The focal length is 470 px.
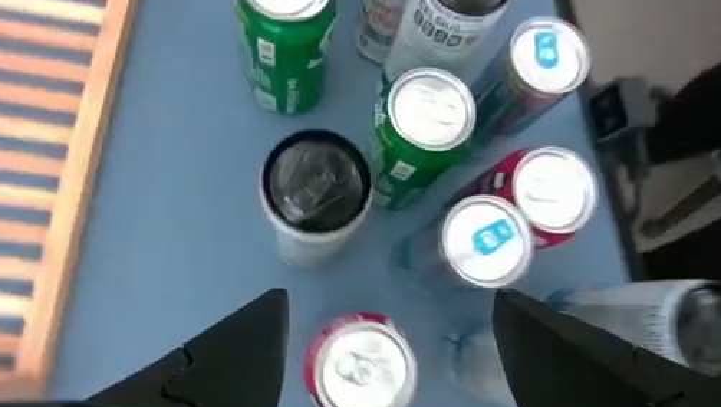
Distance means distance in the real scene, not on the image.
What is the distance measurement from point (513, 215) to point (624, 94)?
0.20m

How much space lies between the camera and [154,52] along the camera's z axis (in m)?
0.40

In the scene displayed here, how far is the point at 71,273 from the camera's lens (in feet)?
1.10

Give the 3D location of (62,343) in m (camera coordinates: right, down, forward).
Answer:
(-0.218, 0.102, 0.327)

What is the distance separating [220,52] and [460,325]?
30.8 cm

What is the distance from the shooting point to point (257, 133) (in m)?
0.39

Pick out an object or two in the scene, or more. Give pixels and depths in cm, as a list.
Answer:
- black-topped can [313, 196]: 23.1 cm
- red can [359, 371]: 23.7 cm

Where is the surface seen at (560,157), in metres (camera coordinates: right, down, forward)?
(0.124, -0.028, 0.293)

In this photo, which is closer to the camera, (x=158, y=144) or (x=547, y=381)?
(x=547, y=381)

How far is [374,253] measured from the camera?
1.247 feet

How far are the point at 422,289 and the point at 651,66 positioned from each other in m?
1.42

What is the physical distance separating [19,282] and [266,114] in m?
0.23

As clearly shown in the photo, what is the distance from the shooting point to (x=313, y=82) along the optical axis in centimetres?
36.0

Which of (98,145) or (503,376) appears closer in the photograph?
(503,376)

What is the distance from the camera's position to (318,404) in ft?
0.80

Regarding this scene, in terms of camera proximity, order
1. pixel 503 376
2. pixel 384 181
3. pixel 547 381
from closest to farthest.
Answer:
pixel 547 381
pixel 503 376
pixel 384 181

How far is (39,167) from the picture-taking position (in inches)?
13.92

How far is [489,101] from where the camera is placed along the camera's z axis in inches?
12.71
